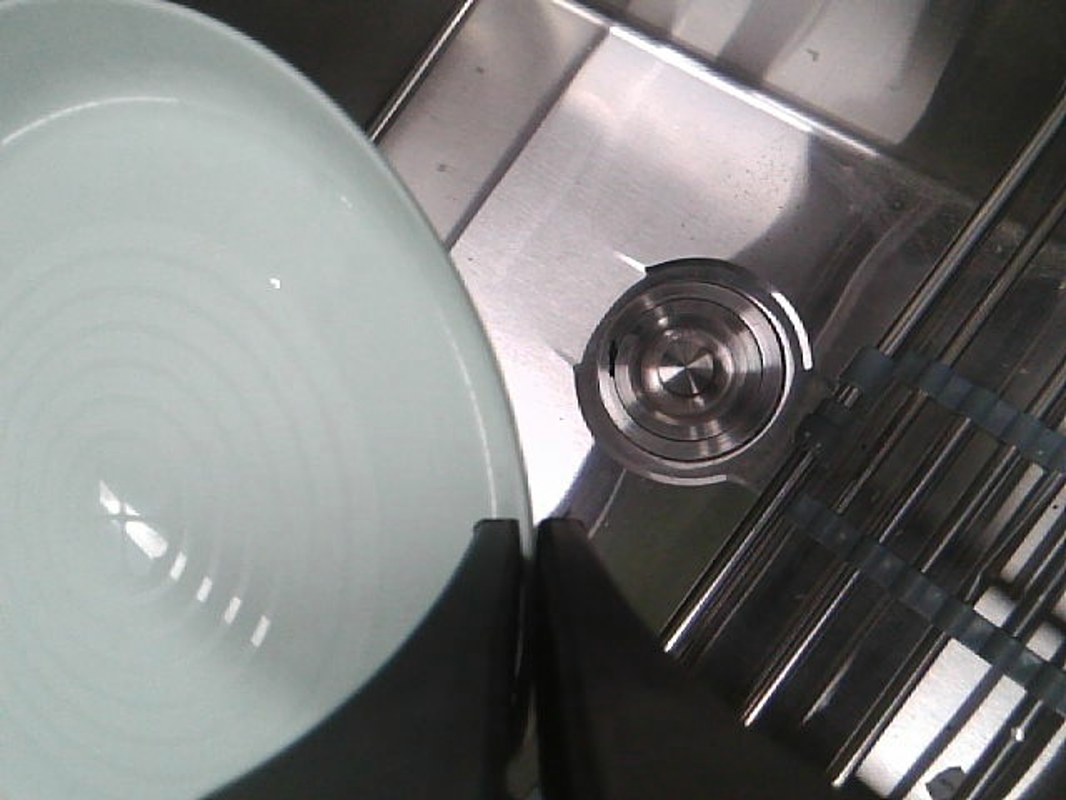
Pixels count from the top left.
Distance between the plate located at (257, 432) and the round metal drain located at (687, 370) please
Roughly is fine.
37cm
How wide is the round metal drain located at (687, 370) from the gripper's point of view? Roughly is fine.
12cm
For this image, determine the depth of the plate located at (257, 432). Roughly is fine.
15cm
